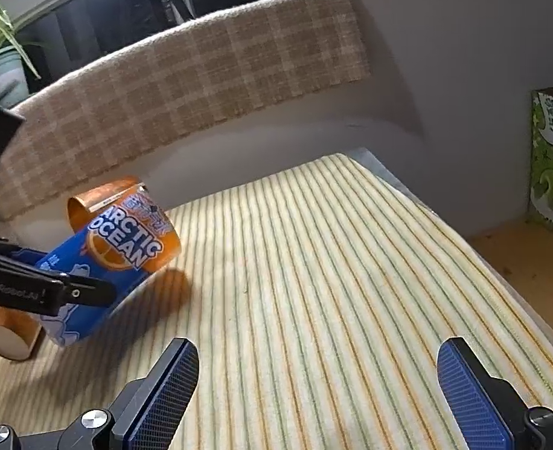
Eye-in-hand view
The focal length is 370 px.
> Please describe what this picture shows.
The picture shows a surface covered with a striped cloth, with a blue and orange container beside a black gripper at the left, a plaid-covered ledge behind it, and two dark gripper fingers in the foreground.
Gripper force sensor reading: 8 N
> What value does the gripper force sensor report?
The gripper force sensor reports 8 N.
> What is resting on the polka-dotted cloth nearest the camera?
The cloth nearest the camera is striped rather than polka-dotted, and a copper-coloured cylindrical object is resting on it at the left.
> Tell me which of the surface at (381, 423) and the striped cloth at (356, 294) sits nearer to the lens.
surface at (381, 423)
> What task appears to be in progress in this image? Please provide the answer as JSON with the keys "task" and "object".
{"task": "handling a container with a robotic gripper", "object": "blue and orange container"}
